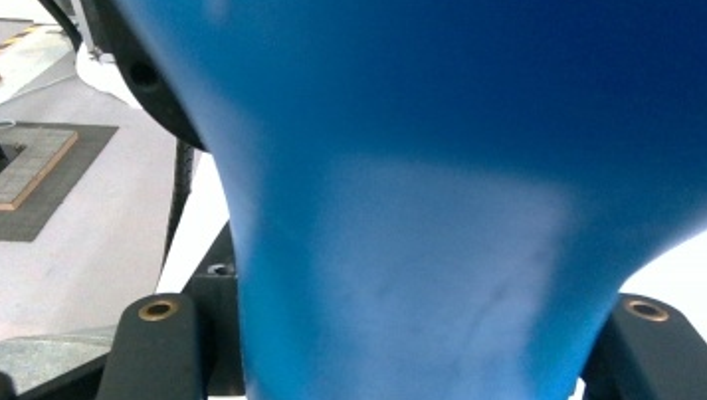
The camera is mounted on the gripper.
**What distance is there between the surface at (88, 212) and the surface at (212, 361)? I need it in inches.**
54.5 inches

**Distance from the surface at (133, 298) to the surface at (62, 260)? I need it in inches.**
9.9 inches

**Of the two, the surface at (456, 8) and the surface at (133, 298), which is closest to the camera?**
The surface at (456, 8)

